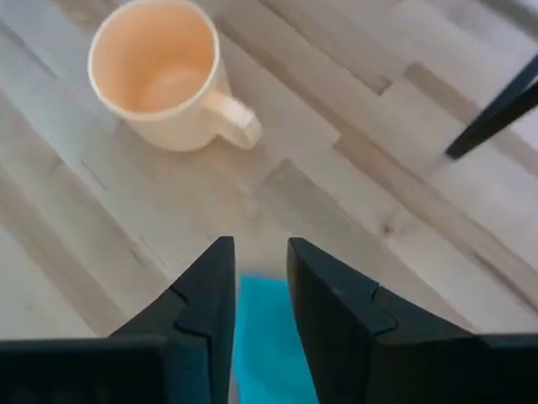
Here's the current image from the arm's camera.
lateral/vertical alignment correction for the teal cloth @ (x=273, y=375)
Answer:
right 17 millimetres, down 156 millimetres
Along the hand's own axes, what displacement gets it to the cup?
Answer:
left 72 millimetres, up 38 millimetres, forward 228 millimetres
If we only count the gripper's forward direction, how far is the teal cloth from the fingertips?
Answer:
106 millimetres
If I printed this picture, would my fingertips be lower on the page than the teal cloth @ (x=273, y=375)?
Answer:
no
